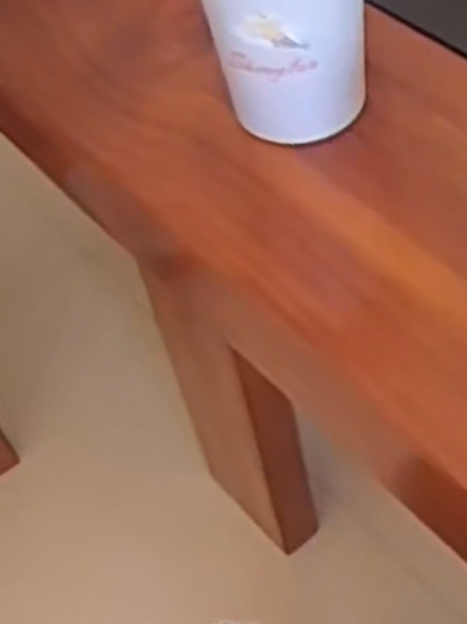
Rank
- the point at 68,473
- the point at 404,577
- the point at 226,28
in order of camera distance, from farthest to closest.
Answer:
the point at 68,473 → the point at 404,577 → the point at 226,28

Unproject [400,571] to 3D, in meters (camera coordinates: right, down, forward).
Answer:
(0.175, 0.270, 1.113)

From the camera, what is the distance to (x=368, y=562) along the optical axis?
1116mm

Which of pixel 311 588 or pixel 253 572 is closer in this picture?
pixel 311 588

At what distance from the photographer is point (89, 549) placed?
122.8 cm

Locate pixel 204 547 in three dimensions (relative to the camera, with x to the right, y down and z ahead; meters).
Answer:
(-0.032, 0.272, 1.255)

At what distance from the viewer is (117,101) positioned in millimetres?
546

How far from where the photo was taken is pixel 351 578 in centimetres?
111.6

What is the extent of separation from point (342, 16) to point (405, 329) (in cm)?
14.5

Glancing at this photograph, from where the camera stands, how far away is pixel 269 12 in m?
0.457

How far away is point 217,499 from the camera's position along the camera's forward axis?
1268mm

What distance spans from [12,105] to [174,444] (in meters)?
0.748

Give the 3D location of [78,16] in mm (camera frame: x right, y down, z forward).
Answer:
(-90, -172, 617)

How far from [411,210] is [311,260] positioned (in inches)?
2.45

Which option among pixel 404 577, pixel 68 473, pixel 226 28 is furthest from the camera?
pixel 68 473

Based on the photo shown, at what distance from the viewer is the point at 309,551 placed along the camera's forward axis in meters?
1.115

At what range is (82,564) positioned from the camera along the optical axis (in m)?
1.227

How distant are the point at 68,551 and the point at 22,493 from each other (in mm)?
84

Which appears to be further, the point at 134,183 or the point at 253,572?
the point at 253,572

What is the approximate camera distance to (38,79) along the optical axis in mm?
561

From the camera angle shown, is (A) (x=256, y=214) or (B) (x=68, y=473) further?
(B) (x=68, y=473)

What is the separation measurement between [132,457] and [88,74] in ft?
2.625

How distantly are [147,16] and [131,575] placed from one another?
791mm
